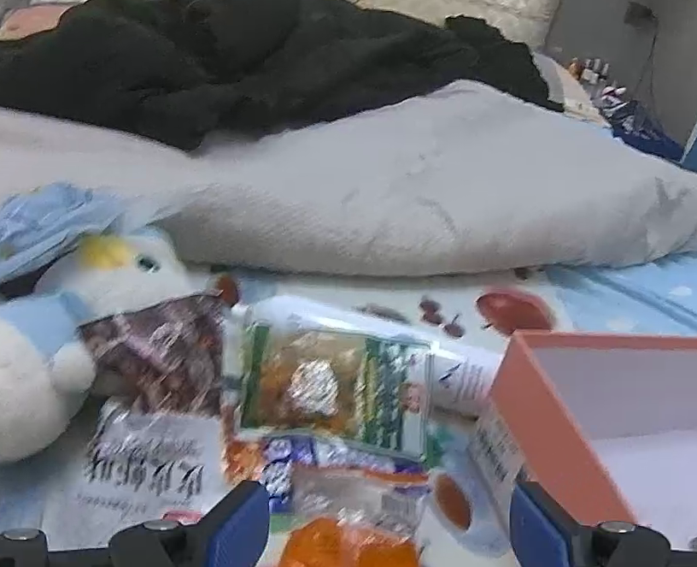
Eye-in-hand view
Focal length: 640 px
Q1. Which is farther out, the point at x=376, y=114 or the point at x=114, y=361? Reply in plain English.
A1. From the camera's viewpoint, the farther of the point at x=376, y=114 and the point at x=114, y=361 is the point at x=376, y=114.

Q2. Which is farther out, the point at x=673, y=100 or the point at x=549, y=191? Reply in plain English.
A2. From the camera's viewpoint, the farther of the point at x=673, y=100 and the point at x=549, y=191 is the point at x=673, y=100.

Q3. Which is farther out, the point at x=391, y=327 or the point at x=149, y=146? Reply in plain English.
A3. From the camera's viewpoint, the farther of the point at x=391, y=327 and the point at x=149, y=146 is the point at x=149, y=146.

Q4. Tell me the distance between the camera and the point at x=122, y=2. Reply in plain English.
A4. The distance between the lens and the point at x=122, y=2 is 74.0 centimetres.

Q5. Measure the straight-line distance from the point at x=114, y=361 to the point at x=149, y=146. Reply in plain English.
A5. Taking depth into account, the point at x=114, y=361 and the point at x=149, y=146 are 34.2 centimetres apart.

